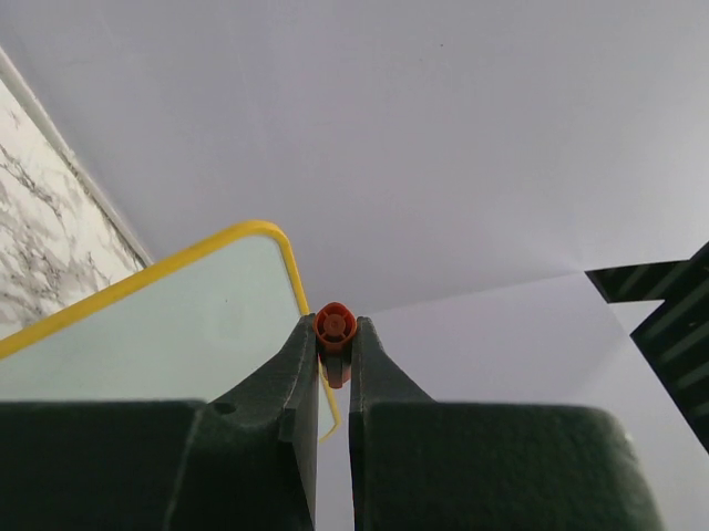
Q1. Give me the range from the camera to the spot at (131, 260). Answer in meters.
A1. Estimated at 0.671 meters.

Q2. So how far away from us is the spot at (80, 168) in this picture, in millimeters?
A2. Looks like 567 millimeters.

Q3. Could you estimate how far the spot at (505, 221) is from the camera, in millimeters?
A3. Around 853 millimeters.

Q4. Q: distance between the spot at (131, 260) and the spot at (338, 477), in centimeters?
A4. Somewhere around 71.1 centimeters.

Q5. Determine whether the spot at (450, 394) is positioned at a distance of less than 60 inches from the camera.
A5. Yes

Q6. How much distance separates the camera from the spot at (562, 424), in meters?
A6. The camera is 0.033 meters from the spot at (562, 424).

